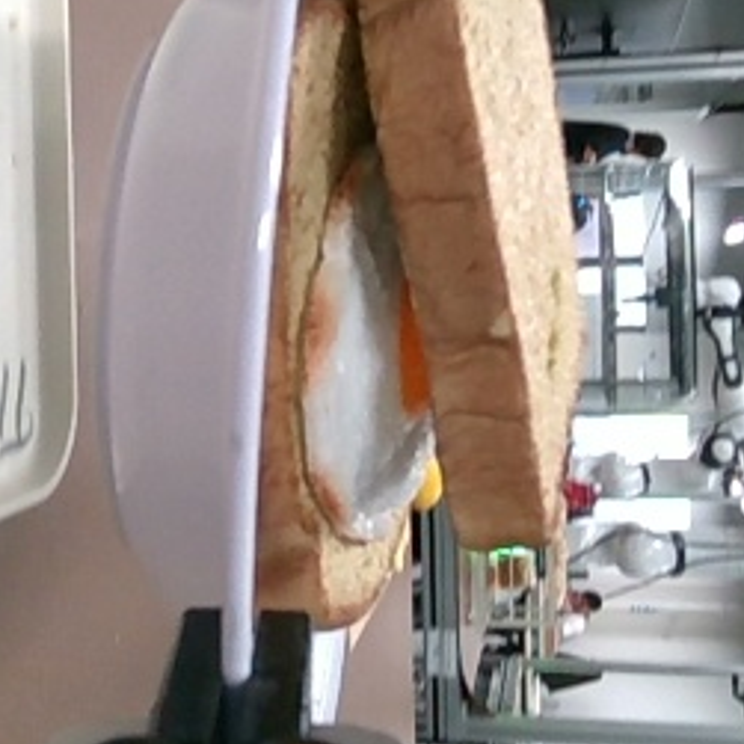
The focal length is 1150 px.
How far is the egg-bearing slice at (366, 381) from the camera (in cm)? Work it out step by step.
Actual size ≈ 6.6 cm
Opposite edges: (361, 155), (371, 540)
Apparent size = √((371 − 361)² + (540 − 155)²) = 385 px
Depth = focal length × actual size / apparent size = 1150 × 6.6 / 385 = 19.7 cm
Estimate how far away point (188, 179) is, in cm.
16.2
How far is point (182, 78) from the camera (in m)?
0.171
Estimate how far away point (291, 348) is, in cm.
17.0
